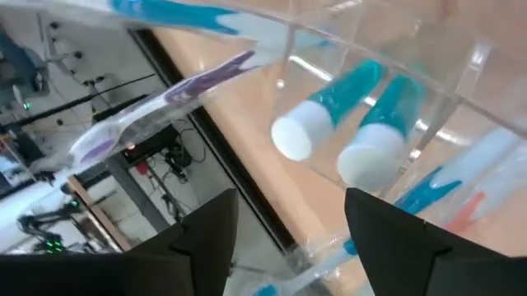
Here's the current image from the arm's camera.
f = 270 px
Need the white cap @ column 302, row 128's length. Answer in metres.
0.028m
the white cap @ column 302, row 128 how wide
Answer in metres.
0.019m
